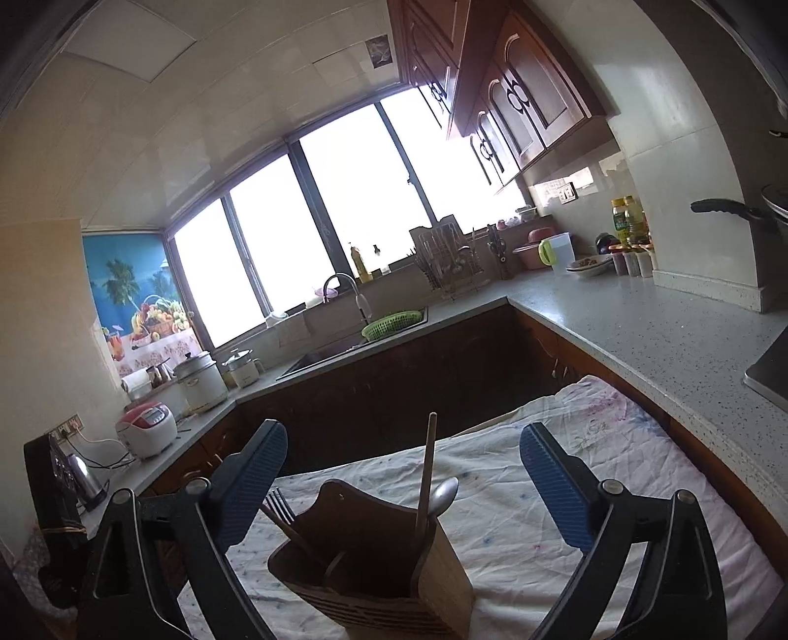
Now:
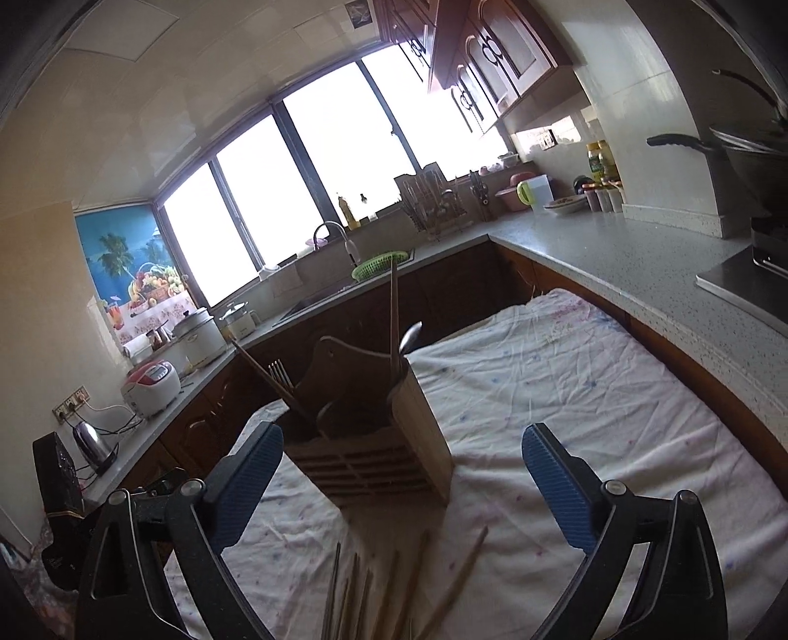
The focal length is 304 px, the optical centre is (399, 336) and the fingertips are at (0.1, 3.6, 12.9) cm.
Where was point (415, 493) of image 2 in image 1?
[432, 633]
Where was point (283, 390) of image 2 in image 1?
[284, 524]
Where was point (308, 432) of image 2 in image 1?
[313, 572]
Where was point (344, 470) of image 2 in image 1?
[353, 612]
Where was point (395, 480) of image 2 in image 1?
[411, 626]
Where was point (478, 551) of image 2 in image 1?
out of view
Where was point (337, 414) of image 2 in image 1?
[347, 564]
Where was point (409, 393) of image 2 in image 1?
[436, 556]
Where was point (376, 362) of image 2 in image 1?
[396, 514]
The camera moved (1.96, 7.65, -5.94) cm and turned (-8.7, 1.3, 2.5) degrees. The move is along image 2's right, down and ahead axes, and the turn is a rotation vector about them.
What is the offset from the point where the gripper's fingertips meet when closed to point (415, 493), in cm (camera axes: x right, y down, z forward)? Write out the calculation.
Same point in image 1: (432, 633)
Lens distortion: too large to triangulate
Estimated depth ≈ 25.8 cm
Right of the camera ≈ 1.5 cm
Down from the camera ≈ 14.8 cm
Offset = (right, down, depth) − fingertips = (1.5, 14.8, 25.8) − (0.1, 3.6, 12.9) = (1.4, 11.2, 12.9) cm
Between the fingers? no
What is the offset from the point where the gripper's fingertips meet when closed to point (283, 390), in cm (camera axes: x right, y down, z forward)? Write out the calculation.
Same point in image 1: (284, 524)
Lens distortion: too large to triangulate
Estimated depth ≈ 28.8 cm
Right of the camera ≈ -11.7 cm
Down from the camera ≈ 5.4 cm
Offset = (right, down, depth) − fingertips = (-11.7, 5.4, 28.8) − (0.1, 3.6, 12.9) = (-11.8, 1.8, 15.9) cm
Between the fingers? no
